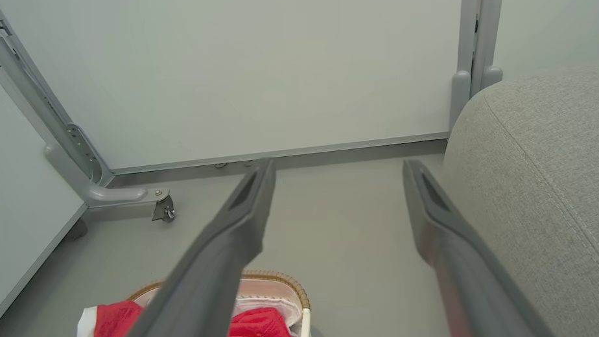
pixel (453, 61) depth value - 641 millimetres.
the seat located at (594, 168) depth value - 249 millimetres.
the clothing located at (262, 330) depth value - 460 millimetres.
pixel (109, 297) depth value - 706 millimetres.
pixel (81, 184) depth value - 799 millimetres.
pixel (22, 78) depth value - 712 millimetres.
